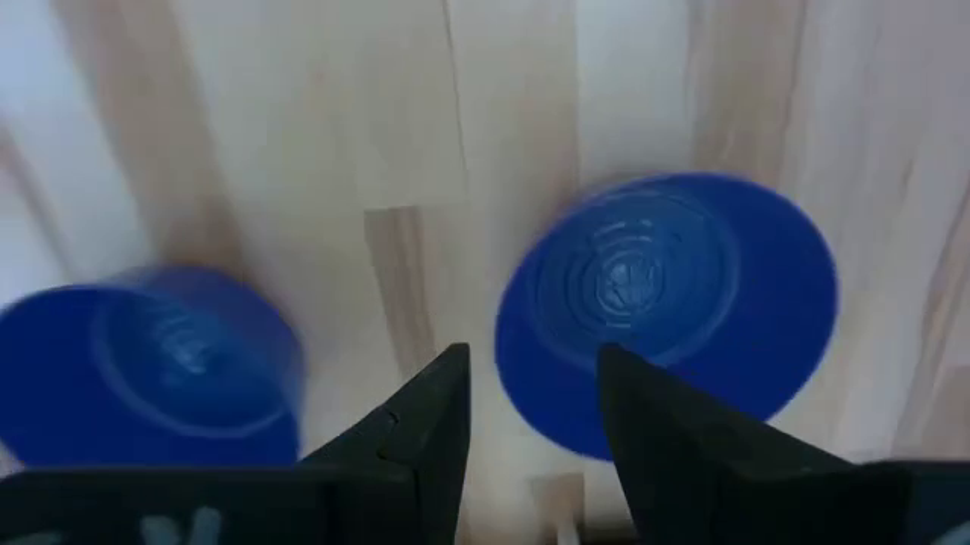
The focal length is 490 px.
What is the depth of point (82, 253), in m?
0.202
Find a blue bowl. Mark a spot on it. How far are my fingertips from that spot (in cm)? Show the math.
Where the fingertips would meet: pixel (534, 359), depth ≈ 10.9 cm
Blue bowl: pixel (682, 270), depth ≈ 20.7 cm
Ahead = object depth − fingertip depth = 20.7 − 10.9 = 9.8 cm
Right of the fingertips ≈ 7.2 cm
Down from the fingertips ≈ -2.1 cm
Straight-line distance = √(ahead² + right² + down²) = √(9.8² + 7.2² + (-2.1)²) = 12.3 cm
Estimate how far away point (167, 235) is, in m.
0.199
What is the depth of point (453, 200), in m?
0.194
